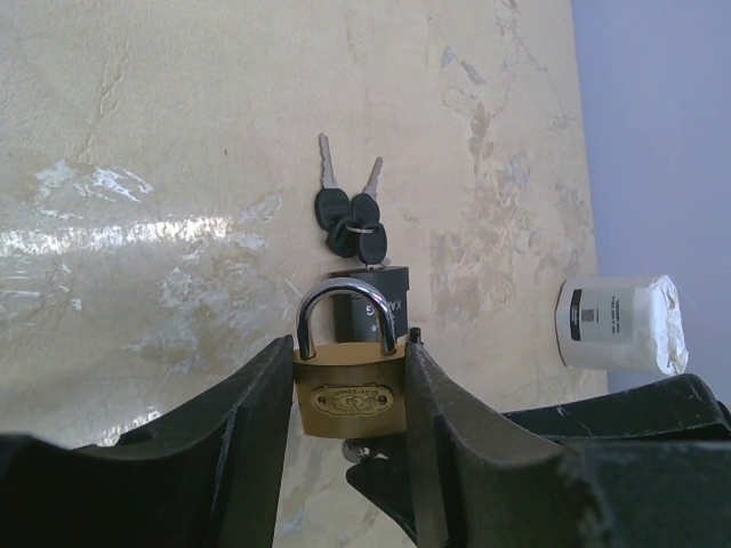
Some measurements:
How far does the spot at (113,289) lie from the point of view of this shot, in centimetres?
20.2 centimetres
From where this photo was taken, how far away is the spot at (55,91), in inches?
7.4 inches
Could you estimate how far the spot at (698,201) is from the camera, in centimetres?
59.6 centimetres
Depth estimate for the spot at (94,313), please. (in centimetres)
19.6 centimetres
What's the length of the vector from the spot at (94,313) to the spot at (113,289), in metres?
0.013 metres
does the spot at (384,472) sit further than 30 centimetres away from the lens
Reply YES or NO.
NO
